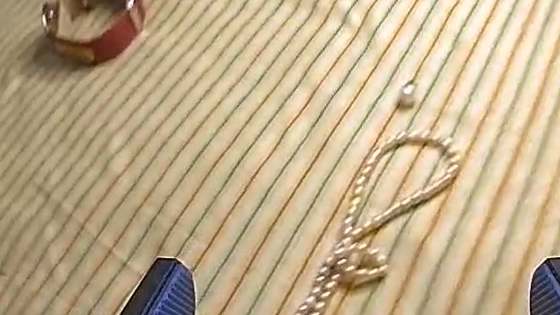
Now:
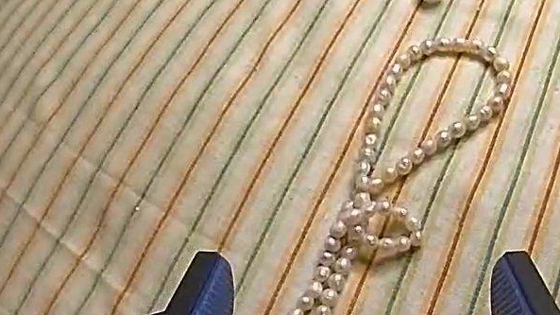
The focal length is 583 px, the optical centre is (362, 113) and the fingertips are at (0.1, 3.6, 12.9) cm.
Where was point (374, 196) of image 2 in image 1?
[355, 240]
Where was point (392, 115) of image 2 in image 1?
[371, 186]
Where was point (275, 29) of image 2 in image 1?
[291, 119]
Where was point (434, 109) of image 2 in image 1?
[402, 182]
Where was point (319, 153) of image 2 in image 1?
[319, 209]
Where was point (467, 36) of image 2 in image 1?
[431, 130]
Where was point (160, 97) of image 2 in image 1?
[206, 164]
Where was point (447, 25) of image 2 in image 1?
[417, 121]
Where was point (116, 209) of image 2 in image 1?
[171, 242]
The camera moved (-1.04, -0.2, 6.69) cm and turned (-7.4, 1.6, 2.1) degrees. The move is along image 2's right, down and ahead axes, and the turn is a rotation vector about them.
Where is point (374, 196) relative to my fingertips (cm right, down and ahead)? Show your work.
Same point in image 1: (355, 240)
Lens distortion: too large to triangulate
Depth by eye ≈ 15.0 cm
Right of the camera = (x − centre x) × depth / focal length = (374 − 362) × 15.0 / 583 = 0.3 cm
Down from the camera = (y − centre y) × depth / focal length = (196 − 113) × 15.0 / 583 = 2.1 cm
From the fingertips = (right, down, depth) − fingertips = (0.3, 2.1, 15.0) − (0.1, 3.6, 12.9) = (0.2, -1.5, 2.1) cm
Would the fingertips close on that exact spot? no
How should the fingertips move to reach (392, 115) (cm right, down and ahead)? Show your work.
Same point in image 1: (371, 186)
Lens distortion: small
Without the rotation = (371, 186) rotated by (7.4, -1.6, -2.1) degrees = (356, 110)
Shift in x = 356 − 392 = -36 px
Pixels from centre = 356 − 362 = -6 px
Depth = (focal length × move right − pixels from centre × move ahead) / shift = (583 × (-1.04) − (-6) × 6.69) / (-36) = (-606.32 − (-40.14)) / (-36) = -566.18 / (-36) = 15.7 cm
Right of the camera = (x − centre x) × depth / focal length = (392 − 362) × 15.7 / 583 = 0.8 cm
Down from the camera = (y − centre y) × depth / focal length = (115 − 113) × 15.7 / 583 = 0.1 cm
From the fingertips = (right, down, depth) − fingertips = (0.8, 0.1, 15.7) − (0.1, 3.6, 12.9) = (0.7, -3.5, 2.8) cm
Would the fingertips close on that exact spot? no
